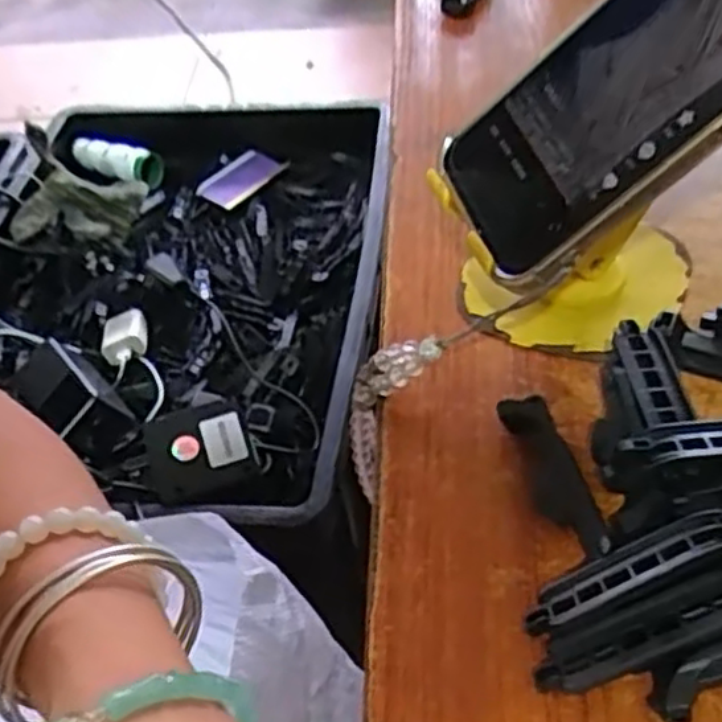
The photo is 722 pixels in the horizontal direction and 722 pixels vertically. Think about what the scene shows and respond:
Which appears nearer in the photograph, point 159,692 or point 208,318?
point 159,692

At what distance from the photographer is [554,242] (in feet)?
0.94

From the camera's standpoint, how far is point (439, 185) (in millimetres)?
328

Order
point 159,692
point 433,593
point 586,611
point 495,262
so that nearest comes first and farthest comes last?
point 159,692 < point 586,611 < point 433,593 < point 495,262

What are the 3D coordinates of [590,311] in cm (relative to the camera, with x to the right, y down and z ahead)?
(9.4, -2.0, 34.0)

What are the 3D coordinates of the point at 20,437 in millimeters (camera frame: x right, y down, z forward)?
(-112, 26, 292)

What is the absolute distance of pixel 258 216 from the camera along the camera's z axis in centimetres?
98.7

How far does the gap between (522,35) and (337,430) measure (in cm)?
32.7

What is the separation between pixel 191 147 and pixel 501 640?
2.998 ft

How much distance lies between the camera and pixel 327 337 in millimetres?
832

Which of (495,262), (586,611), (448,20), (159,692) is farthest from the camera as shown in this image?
(448,20)

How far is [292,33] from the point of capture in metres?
1.84

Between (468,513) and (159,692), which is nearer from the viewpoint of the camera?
(159,692)

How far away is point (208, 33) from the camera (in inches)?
76.03

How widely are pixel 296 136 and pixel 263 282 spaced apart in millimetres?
225

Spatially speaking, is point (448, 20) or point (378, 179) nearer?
point (448, 20)

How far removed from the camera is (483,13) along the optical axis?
532 millimetres

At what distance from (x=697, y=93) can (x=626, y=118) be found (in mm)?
24

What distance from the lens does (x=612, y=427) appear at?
0.28m

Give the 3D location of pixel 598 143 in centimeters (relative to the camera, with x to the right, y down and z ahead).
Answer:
(8.1, -7.3, 29.1)

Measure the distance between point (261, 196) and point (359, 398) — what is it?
27.97 inches

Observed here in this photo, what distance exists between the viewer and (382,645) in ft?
0.83

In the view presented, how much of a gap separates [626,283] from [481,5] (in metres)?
0.26
